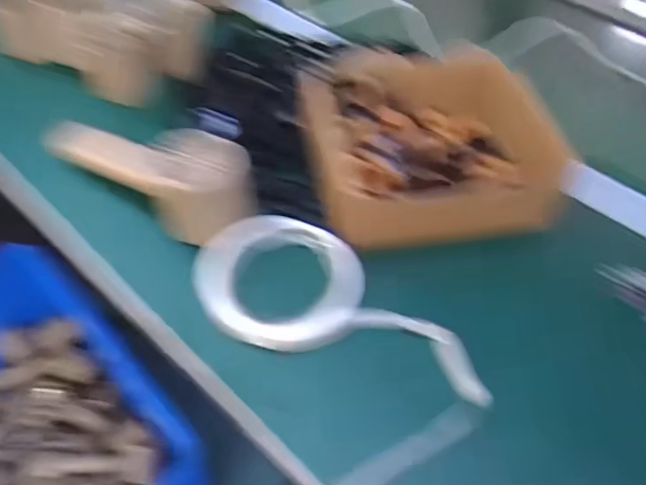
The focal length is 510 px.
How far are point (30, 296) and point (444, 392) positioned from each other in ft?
2.670

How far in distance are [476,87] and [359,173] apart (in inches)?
5.33

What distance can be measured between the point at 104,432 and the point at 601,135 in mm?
1354

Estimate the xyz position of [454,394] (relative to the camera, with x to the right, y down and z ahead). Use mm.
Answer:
(76, 88, 296)

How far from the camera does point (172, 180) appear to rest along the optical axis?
34.1 centimetres

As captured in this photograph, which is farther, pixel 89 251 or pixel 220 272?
pixel 89 251

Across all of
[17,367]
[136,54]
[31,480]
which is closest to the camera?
[136,54]

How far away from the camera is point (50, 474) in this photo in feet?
2.592

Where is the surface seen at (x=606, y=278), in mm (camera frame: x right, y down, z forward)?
(203, 26, 366)

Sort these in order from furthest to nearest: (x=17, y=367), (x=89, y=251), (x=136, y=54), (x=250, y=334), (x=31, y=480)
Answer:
1. (x=17, y=367)
2. (x=31, y=480)
3. (x=136, y=54)
4. (x=89, y=251)
5. (x=250, y=334)

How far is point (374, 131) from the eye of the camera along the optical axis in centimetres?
38.9

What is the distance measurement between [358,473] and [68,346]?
765 mm

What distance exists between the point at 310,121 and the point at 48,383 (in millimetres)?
739

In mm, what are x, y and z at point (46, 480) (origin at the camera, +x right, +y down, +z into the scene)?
(-425, 365, 783)

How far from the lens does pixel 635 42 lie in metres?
1.434

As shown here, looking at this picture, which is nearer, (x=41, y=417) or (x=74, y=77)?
(x=74, y=77)

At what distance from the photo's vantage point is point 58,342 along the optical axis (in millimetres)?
883

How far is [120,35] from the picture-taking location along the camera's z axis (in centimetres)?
45.0

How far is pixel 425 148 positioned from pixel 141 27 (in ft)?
0.893

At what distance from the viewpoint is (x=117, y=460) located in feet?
2.663

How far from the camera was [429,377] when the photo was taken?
30.8 cm

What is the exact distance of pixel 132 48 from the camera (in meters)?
0.455

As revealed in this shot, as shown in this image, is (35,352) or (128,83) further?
(35,352)
